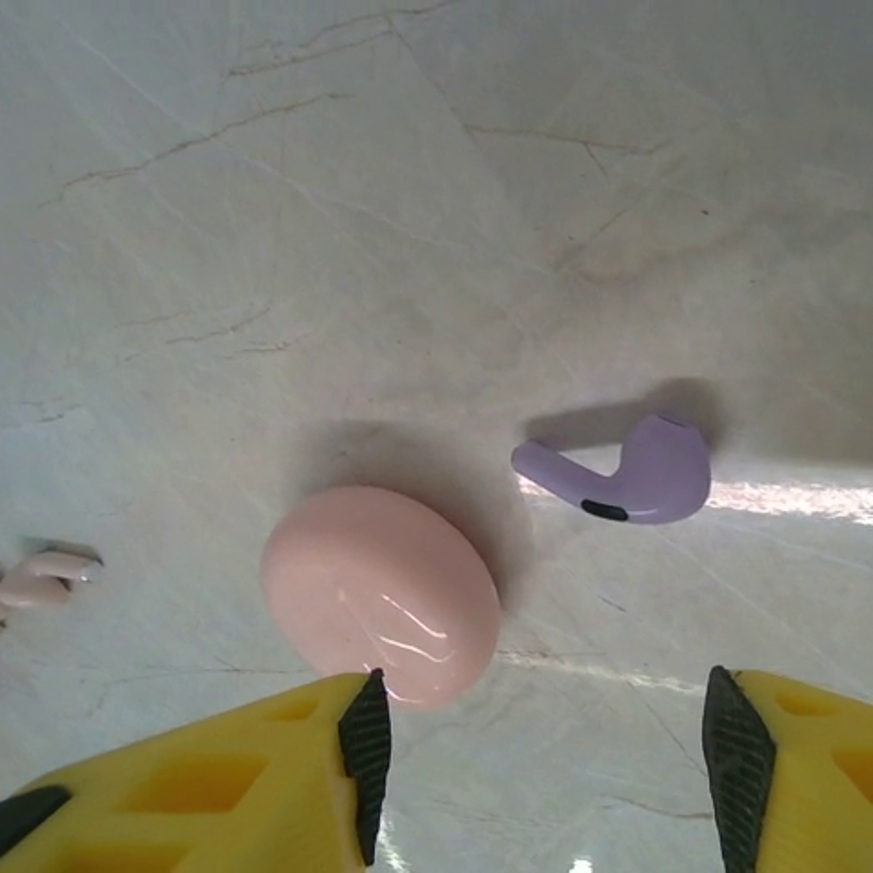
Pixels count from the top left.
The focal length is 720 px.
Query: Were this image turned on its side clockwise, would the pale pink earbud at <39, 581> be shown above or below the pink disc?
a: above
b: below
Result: a: above
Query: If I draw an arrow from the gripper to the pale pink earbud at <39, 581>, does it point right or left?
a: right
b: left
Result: b: left
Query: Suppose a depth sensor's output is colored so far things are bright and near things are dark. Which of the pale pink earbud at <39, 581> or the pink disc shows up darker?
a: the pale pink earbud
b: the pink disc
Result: b: the pink disc
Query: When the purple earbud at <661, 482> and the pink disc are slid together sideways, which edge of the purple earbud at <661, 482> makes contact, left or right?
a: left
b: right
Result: a: left
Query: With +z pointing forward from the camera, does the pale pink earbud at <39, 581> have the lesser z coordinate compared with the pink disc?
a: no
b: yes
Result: a: no
